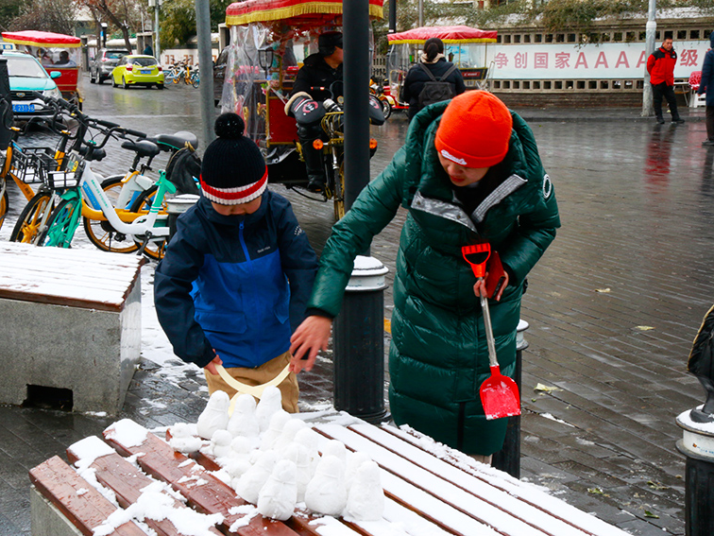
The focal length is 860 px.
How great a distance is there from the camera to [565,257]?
8272mm

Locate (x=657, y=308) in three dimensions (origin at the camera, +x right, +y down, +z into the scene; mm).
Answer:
(2299, 311, 6592)

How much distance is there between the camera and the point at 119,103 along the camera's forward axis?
31.1 meters

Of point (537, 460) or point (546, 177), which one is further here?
point (537, 460)

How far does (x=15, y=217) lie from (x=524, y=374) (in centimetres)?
669

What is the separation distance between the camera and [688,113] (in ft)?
77.2

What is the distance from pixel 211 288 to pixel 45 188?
15.4 ft

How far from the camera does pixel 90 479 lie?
252 centimetres

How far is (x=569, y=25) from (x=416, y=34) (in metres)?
5.57

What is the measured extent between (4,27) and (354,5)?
2876 inches

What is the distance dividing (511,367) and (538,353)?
266cm

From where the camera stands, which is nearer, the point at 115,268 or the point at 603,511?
the point at 603,511

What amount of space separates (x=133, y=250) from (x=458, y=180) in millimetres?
6120

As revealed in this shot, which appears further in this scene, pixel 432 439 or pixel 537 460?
pixel 537 460

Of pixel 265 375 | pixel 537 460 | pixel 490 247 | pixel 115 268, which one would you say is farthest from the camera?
pixel 115 268

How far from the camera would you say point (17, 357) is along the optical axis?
183 inches

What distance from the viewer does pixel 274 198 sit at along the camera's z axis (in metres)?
3.40

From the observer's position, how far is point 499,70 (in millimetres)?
28357

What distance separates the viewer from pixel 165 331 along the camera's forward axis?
9.99 ft

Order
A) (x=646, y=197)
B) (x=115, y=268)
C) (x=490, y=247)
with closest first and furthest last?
(x=490, y=247), (x=115, y=268), (x=646, y=197)

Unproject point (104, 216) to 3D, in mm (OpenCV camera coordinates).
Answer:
(-2292, -471, 7829)

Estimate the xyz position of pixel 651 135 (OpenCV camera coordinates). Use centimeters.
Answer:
(646, -290, 1895)

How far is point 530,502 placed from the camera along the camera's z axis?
2.55m
